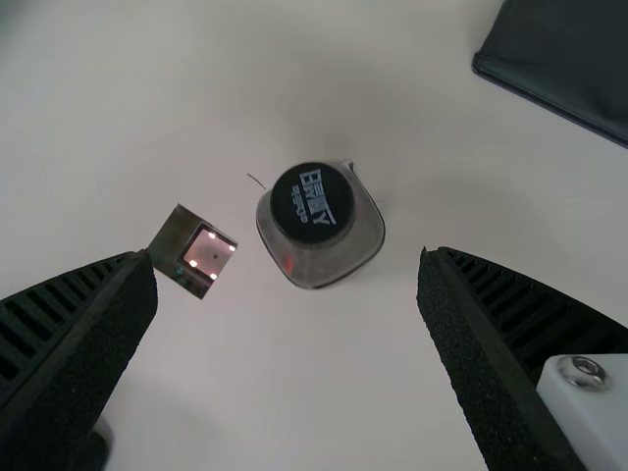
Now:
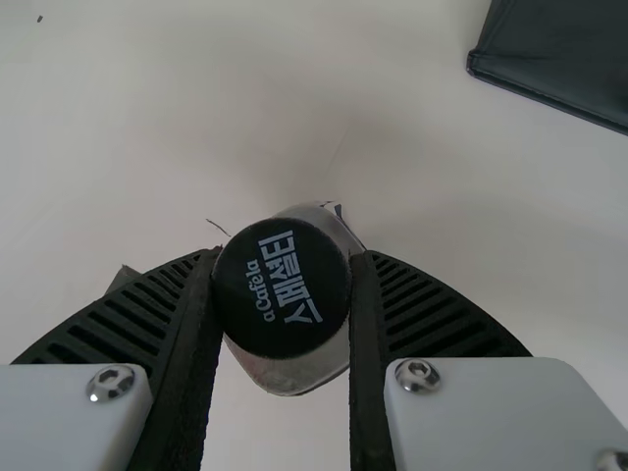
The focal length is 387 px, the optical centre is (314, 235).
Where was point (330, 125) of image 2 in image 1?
[353, 105]
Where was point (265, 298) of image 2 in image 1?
[302, 208]
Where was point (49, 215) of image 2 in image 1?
[119, 158]
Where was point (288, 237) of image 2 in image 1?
[318, 173]
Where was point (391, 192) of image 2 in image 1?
[397, 165]
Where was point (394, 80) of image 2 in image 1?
[411, 72]
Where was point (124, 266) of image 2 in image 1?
[178, 205]
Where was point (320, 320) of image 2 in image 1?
[334, 223]
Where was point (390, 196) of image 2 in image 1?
[396, 168]
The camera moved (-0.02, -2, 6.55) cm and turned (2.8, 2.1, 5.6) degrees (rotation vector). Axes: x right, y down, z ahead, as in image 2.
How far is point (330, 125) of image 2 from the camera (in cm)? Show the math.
Match in image 1: (353, 105)
Lens distortion: small
With the camera's turn undone = (353, 105) rotated by (-2.8, -2.1, -5.6) degrees = (327, 124)
Shift in x = 327 − 330 = -3 px, too small to triangulate
Estimated depth ≈ 29.1 cm
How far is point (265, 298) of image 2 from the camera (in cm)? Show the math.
Match in image 1: (302, 208)
Lens distortion: small
With the camera's turn undone = (302, 208) rotated by (-2.8, -2.1, -5.6) degrees = (286, 229)
Shift in y = 229 − 298 = -69 px
Pixels from centre = 229 − 235 = -6 px
Depth = (focal length × move down − pixels from centre × move ahead) / shift = (387 × (-2) − (-6) × 6.55) / (-69) = (-774 − (-39.3)) / (-69) = -734.7 / (-69) = 10.6 cm
